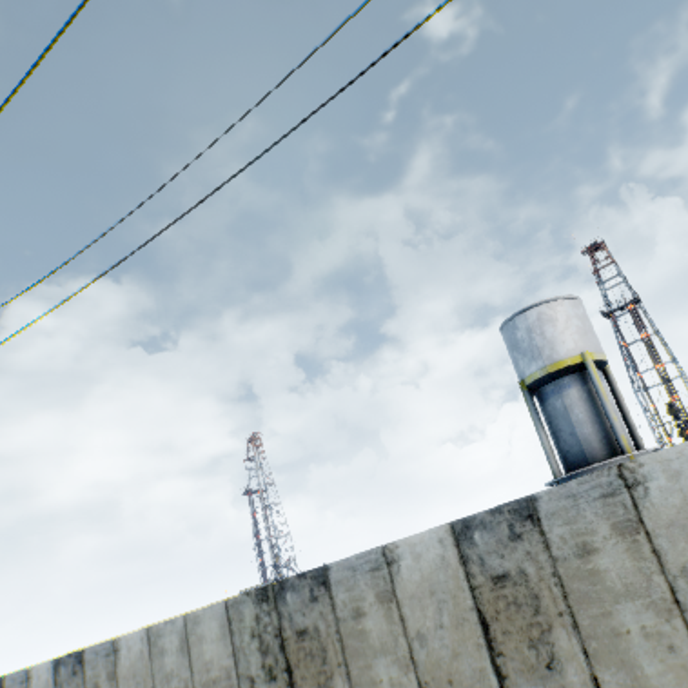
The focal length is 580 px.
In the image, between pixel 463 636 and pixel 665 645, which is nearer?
pixel 665 645

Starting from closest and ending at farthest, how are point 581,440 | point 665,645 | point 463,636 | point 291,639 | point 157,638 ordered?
point 665,645 < point 463,636 < point 291,639 < point 157,638 < point 581,440

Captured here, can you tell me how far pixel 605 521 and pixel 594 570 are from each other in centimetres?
59

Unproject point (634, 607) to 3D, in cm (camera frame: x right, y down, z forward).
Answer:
(332, 300, 631)

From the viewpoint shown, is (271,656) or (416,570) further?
(271,656)

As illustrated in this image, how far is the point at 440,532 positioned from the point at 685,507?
3.21 metres

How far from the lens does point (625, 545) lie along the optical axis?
21.2 feet

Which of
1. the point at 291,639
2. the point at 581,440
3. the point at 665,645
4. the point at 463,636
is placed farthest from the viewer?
the point at 581,440

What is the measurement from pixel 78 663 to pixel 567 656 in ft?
36.3

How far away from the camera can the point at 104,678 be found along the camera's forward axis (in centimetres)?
1263

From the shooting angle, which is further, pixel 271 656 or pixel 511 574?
pixel 271 656

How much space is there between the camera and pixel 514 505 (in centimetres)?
741

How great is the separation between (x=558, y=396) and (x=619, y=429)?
2.92 meters

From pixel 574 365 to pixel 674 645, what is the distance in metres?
19.8

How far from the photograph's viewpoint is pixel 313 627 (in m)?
9.28

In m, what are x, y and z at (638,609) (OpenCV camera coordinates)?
(3.34, 3.01, 6.28)

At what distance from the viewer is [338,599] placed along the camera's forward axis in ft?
29.6

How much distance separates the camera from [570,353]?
80.8 ft

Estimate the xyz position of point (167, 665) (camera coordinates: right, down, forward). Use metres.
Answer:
(-3.23, 6.05, 11.39)

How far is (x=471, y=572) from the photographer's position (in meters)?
7.67

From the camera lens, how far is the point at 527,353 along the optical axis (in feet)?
84.4

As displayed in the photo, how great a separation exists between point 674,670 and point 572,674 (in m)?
1.16

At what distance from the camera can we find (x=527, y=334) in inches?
1015
